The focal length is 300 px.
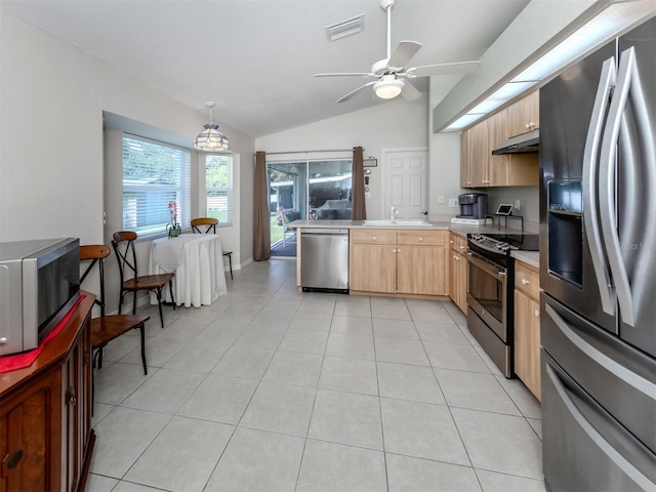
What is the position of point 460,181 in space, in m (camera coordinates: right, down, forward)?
(1.84, -0.89, 4.20)

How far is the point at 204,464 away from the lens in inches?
55.8

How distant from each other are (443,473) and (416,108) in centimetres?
550

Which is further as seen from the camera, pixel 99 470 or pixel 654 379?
pixel 99 470

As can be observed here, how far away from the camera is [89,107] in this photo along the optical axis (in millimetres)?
2490

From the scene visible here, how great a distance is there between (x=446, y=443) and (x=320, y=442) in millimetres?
646

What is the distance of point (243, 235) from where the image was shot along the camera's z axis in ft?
18.4

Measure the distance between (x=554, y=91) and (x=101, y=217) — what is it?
3272mm

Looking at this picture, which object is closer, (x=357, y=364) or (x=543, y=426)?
(x=543, y=426)

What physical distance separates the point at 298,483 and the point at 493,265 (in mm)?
1897

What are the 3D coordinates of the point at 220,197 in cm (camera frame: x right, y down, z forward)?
(-188, -85, 530)

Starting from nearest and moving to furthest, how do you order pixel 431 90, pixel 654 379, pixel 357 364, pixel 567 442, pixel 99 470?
pixel 654 379
pixel 567 442
pixel 99 470
pixel 357 364
pixel 431 90

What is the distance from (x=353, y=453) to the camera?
4.86ft

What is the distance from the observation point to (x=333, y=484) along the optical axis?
1.32 metres

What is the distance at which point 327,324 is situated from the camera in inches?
121

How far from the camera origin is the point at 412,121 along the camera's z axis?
18.0 ft

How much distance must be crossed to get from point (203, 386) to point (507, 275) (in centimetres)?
221

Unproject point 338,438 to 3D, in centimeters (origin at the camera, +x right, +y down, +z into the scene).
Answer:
(6, 101, 158)

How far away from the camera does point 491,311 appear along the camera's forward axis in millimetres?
2365

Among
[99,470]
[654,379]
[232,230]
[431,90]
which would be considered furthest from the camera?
[232,230]

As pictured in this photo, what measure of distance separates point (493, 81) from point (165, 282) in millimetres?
3610

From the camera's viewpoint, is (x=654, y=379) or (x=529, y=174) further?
(x=529, y=174)

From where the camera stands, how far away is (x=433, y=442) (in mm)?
1553
